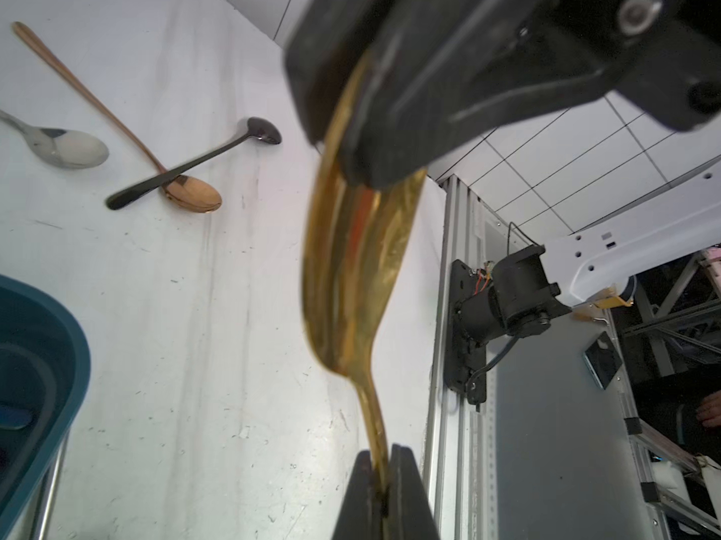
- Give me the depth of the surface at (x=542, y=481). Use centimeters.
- Looking through the camera, the surface at (x=542, y=481) is about 44.8 centimeters away.
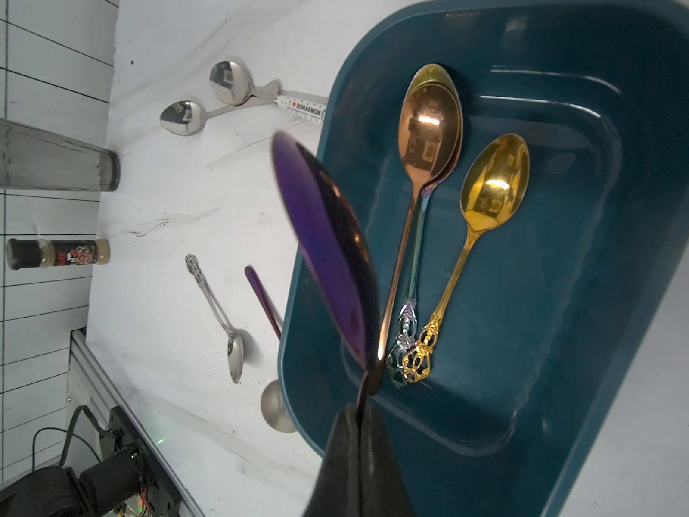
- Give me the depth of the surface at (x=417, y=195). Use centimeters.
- Looking through the camera, the surface at (x=417, y=195) is about 19.9 centimeters away.
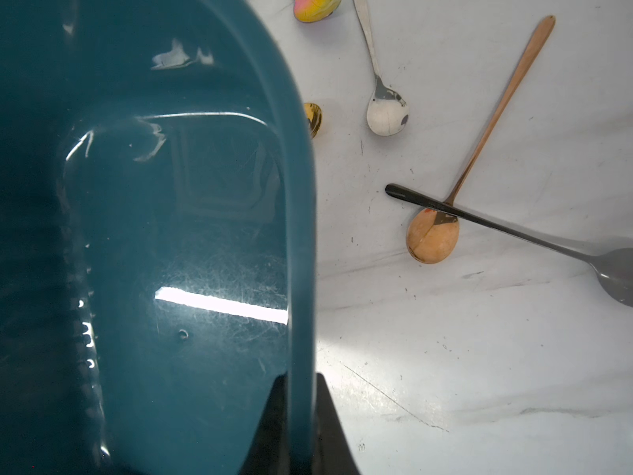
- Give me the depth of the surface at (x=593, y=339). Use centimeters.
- Looking through the camera, the surface at (x=593, y=339) is about 21.7 centimeters away.
